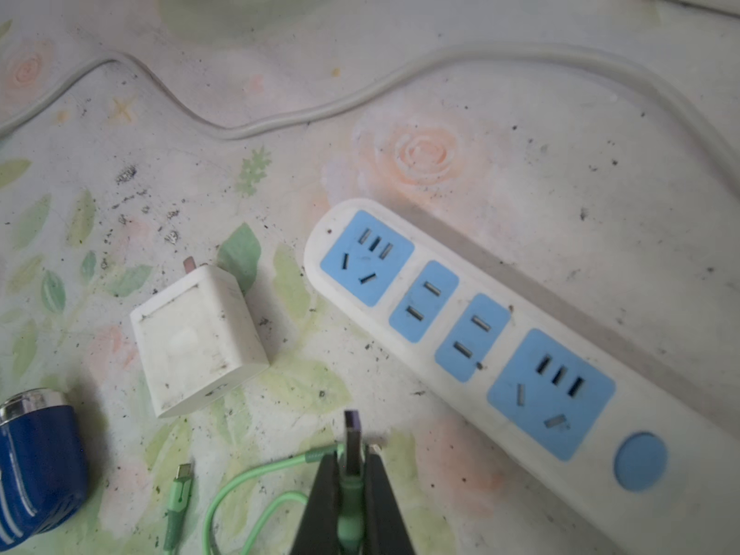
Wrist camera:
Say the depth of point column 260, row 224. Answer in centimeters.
~19.6 centimeters
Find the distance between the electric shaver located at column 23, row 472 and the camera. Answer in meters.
~0.148 meters
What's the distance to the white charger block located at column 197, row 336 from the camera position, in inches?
~5.9 inches
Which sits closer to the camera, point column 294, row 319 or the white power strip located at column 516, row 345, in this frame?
The white power strip located at column 516, row 345
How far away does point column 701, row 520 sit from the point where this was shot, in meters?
~0.108 meters
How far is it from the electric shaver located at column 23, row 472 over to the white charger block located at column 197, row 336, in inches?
~4.6 inches
